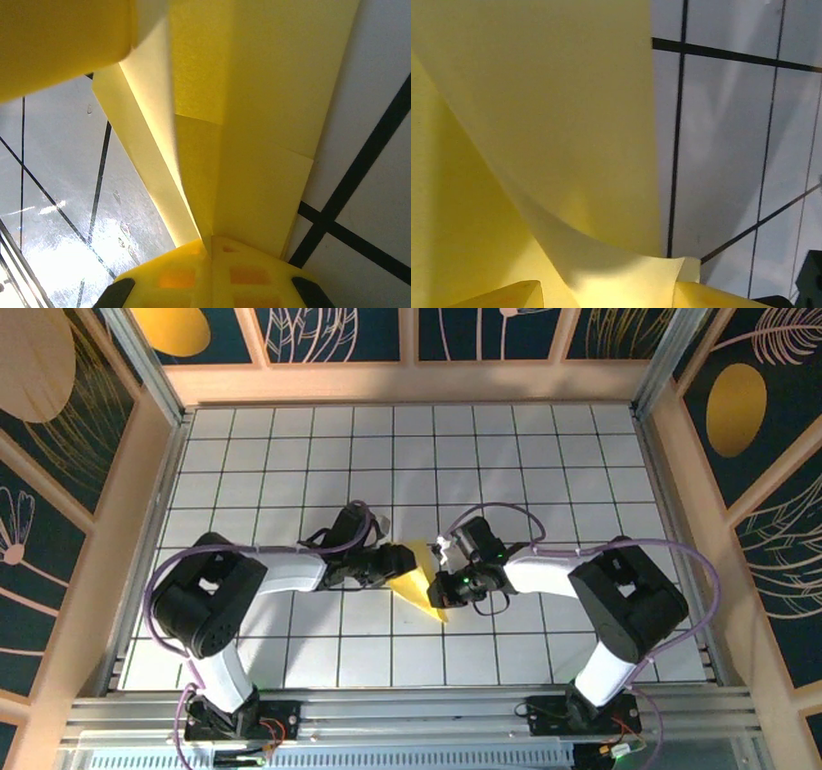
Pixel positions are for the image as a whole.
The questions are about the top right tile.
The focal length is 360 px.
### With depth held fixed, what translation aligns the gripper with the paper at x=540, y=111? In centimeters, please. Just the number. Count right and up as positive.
[-1.8, +4.3]

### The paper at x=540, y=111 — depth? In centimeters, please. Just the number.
9.6

